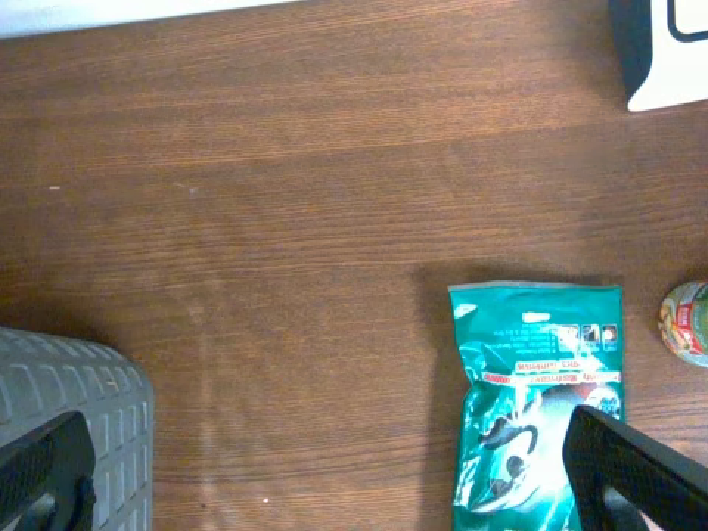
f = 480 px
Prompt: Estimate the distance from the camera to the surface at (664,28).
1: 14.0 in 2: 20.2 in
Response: 1

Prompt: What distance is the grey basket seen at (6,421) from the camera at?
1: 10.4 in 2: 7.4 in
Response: 2

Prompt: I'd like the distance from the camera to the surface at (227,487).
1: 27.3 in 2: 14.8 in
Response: 2

